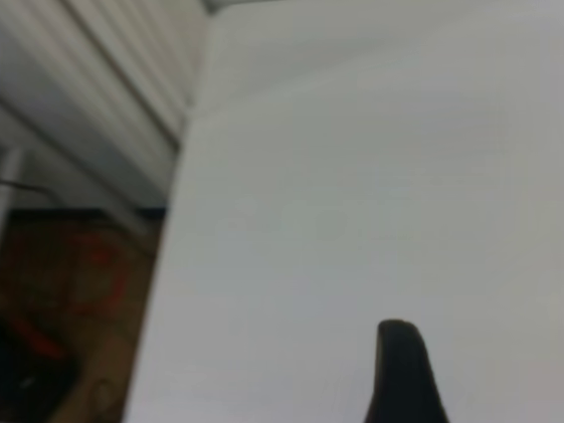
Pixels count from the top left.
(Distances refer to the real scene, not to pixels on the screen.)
distance from pixel (203, 281) to pixel (98, 221) is roughly 53 inches
Measured from the camera, the closer of pixel (51, 89) and pixel (203, 281) is pixel (203, 281).
From the look of it, pixel (289, 28) is 30 inches from the camera.
Ranking pixel (132, 125) and pixel (11, 118) by depth, the farther comes out as pixel (11, 118).
Pixel (549, 327) sits 22 inches from the camera.
From the viewpoint of this photo, pixel (98, 221) is 77 inches away.
